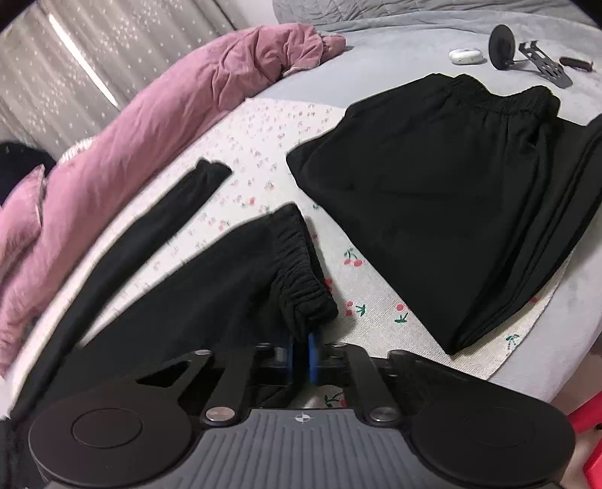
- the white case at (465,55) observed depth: 29.2 cm
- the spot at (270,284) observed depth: 15.9 cm
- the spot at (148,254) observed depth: 32.9 cm
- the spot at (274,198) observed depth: 26.9 cm
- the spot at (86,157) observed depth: 54.0 cm
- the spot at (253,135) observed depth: 43.2 cm
